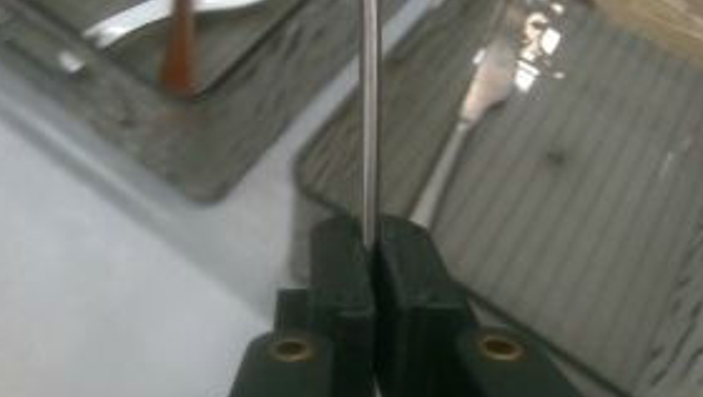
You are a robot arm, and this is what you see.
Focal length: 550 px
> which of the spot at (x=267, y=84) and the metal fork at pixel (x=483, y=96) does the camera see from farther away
the metal fork at pixel (x=483, y=96)
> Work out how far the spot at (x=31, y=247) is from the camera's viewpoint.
21.8 cm
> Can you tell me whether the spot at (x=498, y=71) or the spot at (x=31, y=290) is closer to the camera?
the spot at (x=31, y=290)
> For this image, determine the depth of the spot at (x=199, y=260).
22.7 cm
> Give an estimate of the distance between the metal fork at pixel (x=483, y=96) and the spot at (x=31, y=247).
22.7 cm
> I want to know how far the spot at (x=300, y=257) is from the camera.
23.3 cm
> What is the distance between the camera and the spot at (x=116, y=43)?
25.5 cm
